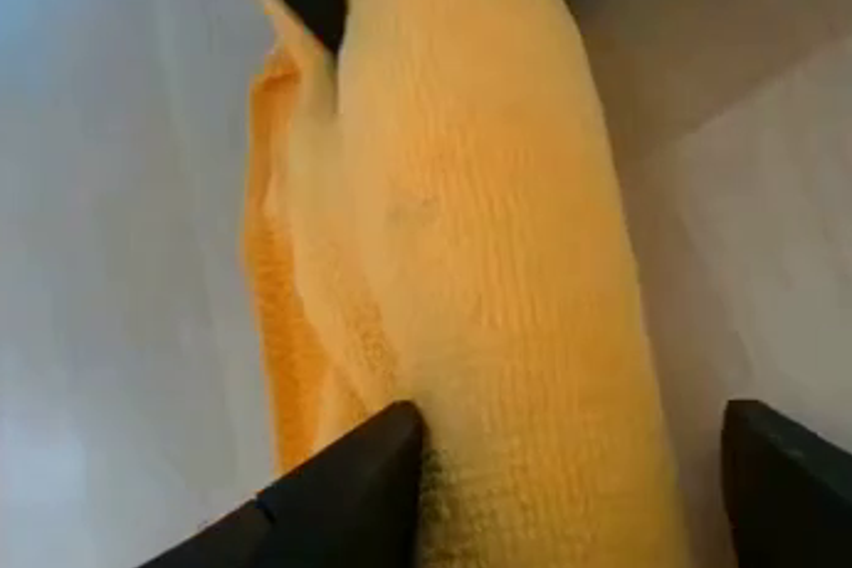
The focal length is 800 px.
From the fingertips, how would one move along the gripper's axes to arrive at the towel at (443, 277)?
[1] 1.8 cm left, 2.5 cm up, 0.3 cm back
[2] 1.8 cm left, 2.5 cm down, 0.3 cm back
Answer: [1] 1.8 cm left, 2.5 cm up, 0.3 cm back
